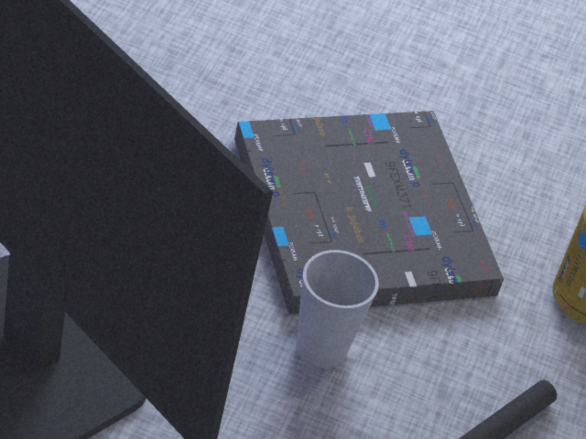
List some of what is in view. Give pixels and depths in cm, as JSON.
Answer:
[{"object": "cup", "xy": [325, 319], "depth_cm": 169.1}]

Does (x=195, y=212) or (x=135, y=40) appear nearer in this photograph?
(x=195, y=212)

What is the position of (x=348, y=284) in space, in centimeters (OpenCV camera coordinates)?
(5.4, 6.3, 174.2)

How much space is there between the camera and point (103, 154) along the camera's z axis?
139.7 cm

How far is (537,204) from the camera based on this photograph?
196.1 cm

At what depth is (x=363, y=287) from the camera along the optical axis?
1727 mm

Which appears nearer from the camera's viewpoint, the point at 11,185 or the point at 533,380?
the point at 11,185

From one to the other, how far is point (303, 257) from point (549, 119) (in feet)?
1.329

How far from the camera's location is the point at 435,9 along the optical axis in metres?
2.161

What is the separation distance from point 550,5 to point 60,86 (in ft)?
3.128

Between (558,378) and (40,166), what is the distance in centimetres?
60.1

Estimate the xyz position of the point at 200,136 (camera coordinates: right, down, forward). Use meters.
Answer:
(-0.065, -0.059, 1.282)

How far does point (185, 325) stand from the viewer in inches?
55.55

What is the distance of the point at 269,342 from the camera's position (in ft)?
5.796

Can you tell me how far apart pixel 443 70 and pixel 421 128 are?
140mm

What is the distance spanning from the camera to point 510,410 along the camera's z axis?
67.92 inches

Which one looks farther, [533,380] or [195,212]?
[533,380]

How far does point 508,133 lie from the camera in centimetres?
203.2
